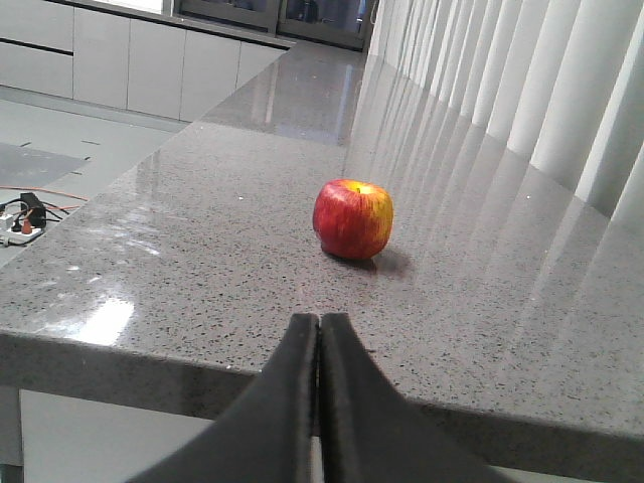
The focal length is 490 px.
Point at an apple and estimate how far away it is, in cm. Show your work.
Position in the image: (354, 210)
Endpoints: (344, 258), (360, 181)
Apparent span = sqrt((360 - 344)^2 + (258 - 181)^2) = 79 px
Physical span ≈ 7.3 cm
Distance from the camera = focal length * physical span / apparent span = 490 * 7.3 / 79 = 45.3 cm
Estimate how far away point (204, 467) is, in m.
0.064
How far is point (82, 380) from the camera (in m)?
0.284
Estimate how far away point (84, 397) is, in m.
0.288
